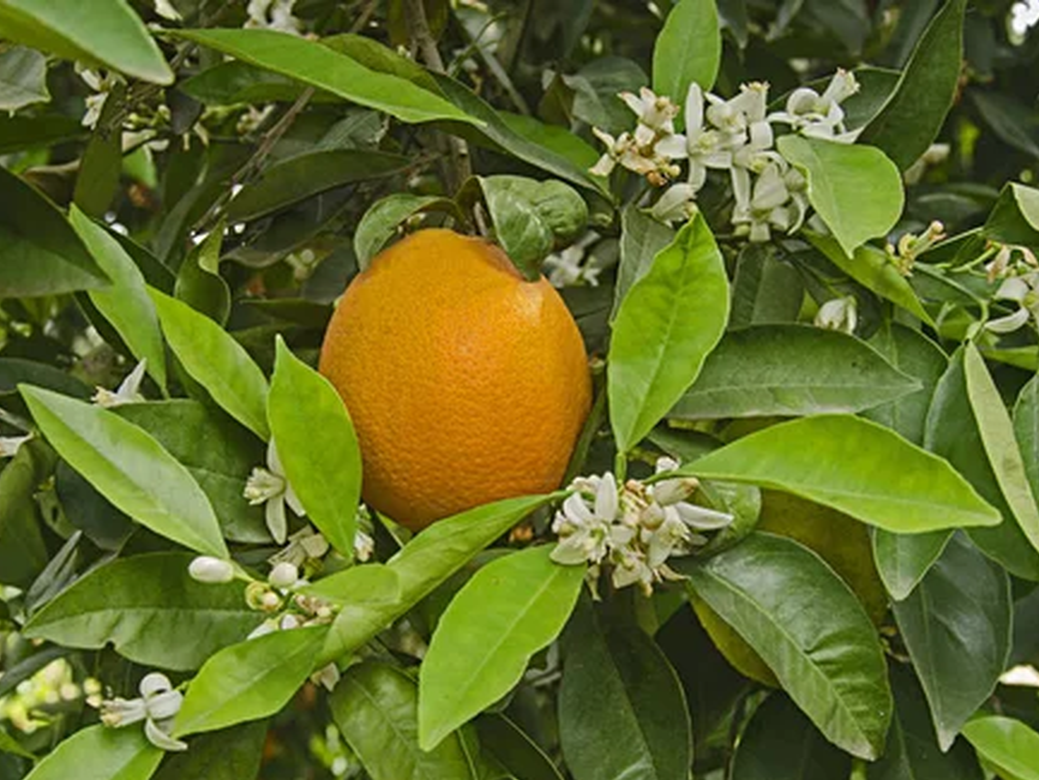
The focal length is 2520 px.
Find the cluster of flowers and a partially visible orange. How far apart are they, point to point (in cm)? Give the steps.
Cluster of flowers: pixel (728, 150), depth: about 74.3 cm
Partially visible orange: pixel (457, 378), depth: about 68.5 cm
Difference across the image: about 10.5 cm
Depth difference = 74.3 - 68.5 = 5.8 cm
Total distance = sqrt(difference across the image^2 + depth difference^2) = sqrt(10.5^2 + 5.8^2) = 12.0 cm
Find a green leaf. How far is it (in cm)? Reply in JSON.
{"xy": [850, 474], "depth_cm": 66.3}
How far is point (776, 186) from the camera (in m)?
0.74
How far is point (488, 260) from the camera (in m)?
0.71
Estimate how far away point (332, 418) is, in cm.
68.2
